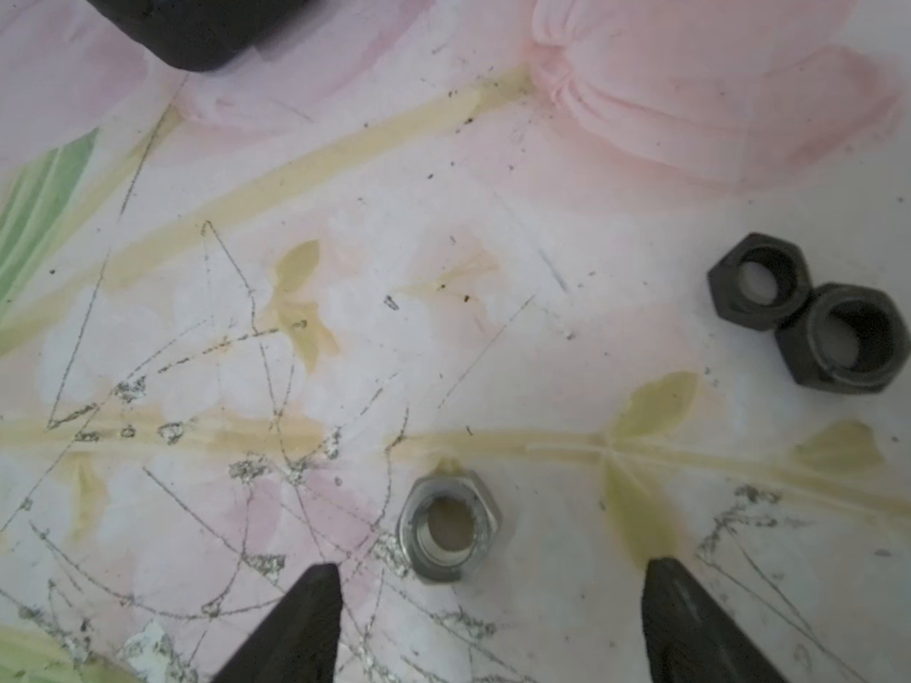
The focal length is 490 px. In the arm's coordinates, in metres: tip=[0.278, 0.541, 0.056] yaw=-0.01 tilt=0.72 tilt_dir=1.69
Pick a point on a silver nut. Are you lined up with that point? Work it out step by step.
Silver nut: at (451, 528)
Where the gripper would land if it went straight down: (504, 552)
Offset right in the picture: about -0.014 m
Offset up in the picture: about 0.006 m
Picture right, in the arm's axes = (cos(yaw), sin(yaw)) = (cos(-0.01), sin(-0.01)) = (1.000, -0.010)
Picture up, in the arm's axes = (-sin(yaw), cos(yaw)) = (0.010, 1.000)
Move = offset right * picture right + offset up * picture up = -0.014 * (1.000, -0.010) + 0.006 * (0.010, 1.000) = (-0.014, 0.006) m
Goal = tip + move = (0.278, 0.541) + (-0.014, 0.006) = (0.264, 0.547) m
Length of the move = sqrt((-0.014)^2 + 0.006^2) = 0.015 m
Lined up (within 0.02 m)? 0.015 < 0.02, so yes
